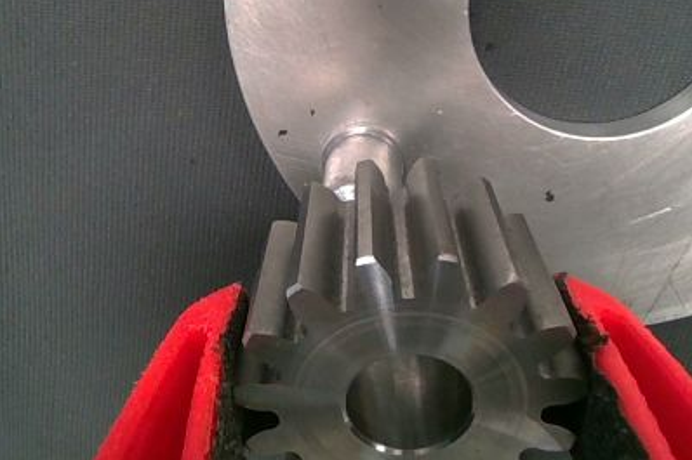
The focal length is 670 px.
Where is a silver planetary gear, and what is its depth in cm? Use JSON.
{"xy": [411, 334], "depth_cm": 7.6}
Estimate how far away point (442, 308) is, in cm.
7.5
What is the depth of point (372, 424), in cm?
8.5
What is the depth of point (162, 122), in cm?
13.6
